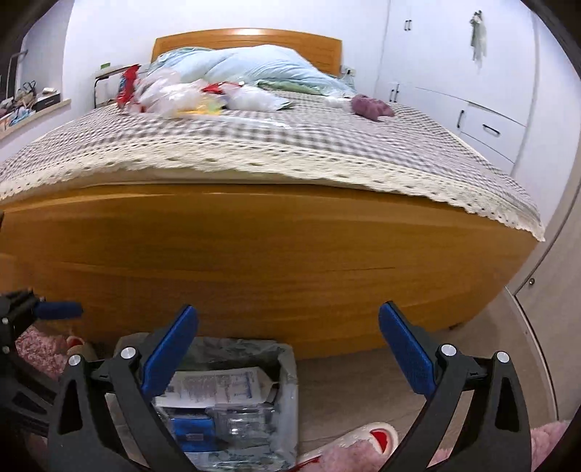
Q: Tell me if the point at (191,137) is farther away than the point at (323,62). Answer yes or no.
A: No.
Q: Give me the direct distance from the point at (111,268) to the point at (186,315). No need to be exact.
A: 166 mm.
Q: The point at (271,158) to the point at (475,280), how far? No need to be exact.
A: 391 mm.
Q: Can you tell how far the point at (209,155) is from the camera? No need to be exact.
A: 146 mm.
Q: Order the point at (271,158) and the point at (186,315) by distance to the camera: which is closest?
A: The point at (186,315).
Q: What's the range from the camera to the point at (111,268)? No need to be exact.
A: 183 mm.
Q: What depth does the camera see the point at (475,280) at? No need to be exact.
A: 288 mm.
